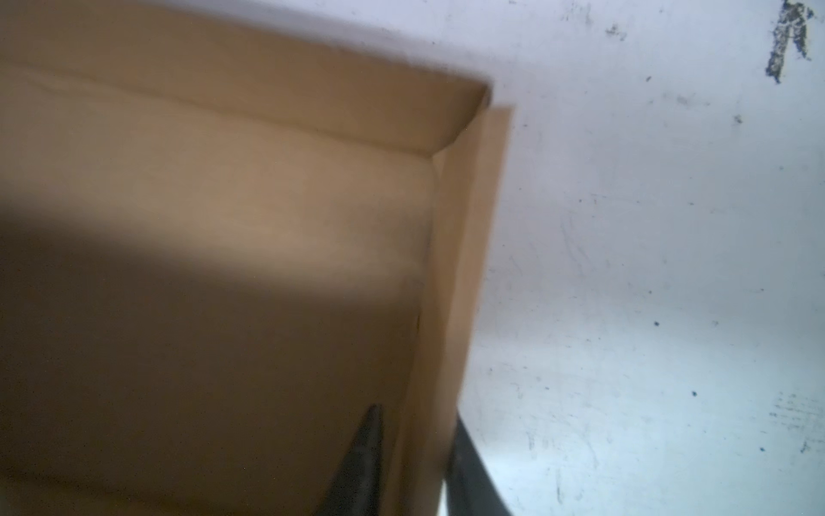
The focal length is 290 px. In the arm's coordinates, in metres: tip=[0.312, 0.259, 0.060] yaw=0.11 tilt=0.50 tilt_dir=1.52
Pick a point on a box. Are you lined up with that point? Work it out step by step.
Box: at (250, 183)
Spot straight below the gripper: (403, 367)
Offset right in the image ≈ -0.071 m
Offset up in the image ≈ 0.082 m
Image right, in the arm's axes = (cos(yaw), sin(yaw)) = (cos(0.11), sin(0.11)) = (0.994, 0.110)
Image up, in the arm's axes = (-sin(yaw), cos(yaw)) = (-0.110, 0.994)
Move = offset right * image right + offset up * image up = -0.071 * (0.994, 0.110) + 0.082 * (-0.110, 0.994) = (-0.080, 0.074) m
Target = tip + move = (0.312, 0.259) + (-0.080, 0.074) = (0.232, 0.333) m
Length of the move = sqrt((-0.080)^2 + 0.074^2) = 0.109 m
Lined up (within 0.02 m)? 0.109 >= 0.02, so no
